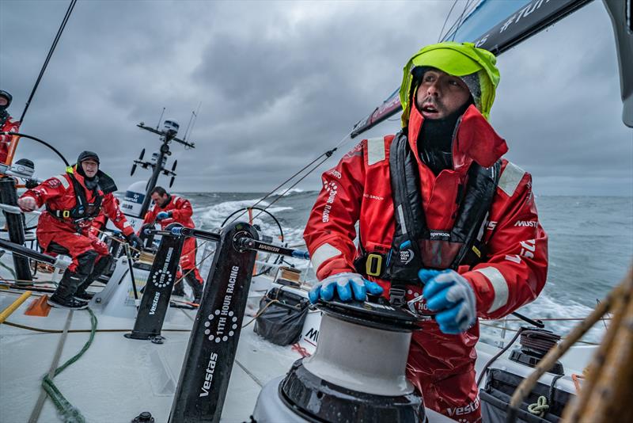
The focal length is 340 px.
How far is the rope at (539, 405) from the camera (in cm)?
148.8
